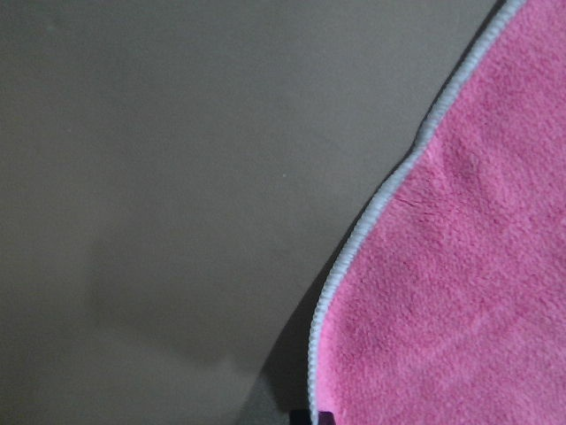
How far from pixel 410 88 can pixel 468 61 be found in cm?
2.8

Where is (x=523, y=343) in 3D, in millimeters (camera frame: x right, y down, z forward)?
(101, 54, 172)

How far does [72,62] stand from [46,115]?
0.082 ft

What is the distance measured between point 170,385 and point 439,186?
0.464 ft

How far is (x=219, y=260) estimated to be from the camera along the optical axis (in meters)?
0.174

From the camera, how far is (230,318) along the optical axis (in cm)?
17.4

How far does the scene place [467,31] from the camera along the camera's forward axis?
0.580 feet

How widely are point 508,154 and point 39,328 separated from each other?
8.35 inches

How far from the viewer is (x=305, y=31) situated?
17.6cm

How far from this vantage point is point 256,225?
6.87 inches

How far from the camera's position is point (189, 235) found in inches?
6.86

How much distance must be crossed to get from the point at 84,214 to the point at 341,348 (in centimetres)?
12.2

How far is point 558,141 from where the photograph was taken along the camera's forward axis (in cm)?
17.6

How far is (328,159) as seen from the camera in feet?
0.575

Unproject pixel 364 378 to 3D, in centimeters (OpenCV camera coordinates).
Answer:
(3.4, 6.8, 17.0)

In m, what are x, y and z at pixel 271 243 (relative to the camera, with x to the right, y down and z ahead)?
(-0.005, 0.012, 0.175)

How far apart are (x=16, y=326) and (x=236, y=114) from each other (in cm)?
12.9

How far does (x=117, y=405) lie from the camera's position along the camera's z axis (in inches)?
6.82
